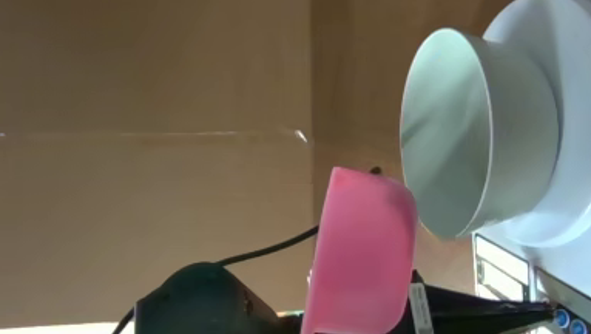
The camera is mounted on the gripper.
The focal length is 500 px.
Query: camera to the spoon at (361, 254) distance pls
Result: About 20.6 cm
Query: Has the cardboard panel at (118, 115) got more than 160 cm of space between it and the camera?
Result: No
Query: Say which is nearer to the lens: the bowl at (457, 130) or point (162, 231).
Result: The bowl at (457, 130)
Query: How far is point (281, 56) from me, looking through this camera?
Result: About 107.7 cm
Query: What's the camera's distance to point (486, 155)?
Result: About 32.4 cm
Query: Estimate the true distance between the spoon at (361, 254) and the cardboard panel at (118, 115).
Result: About 92.9 cm
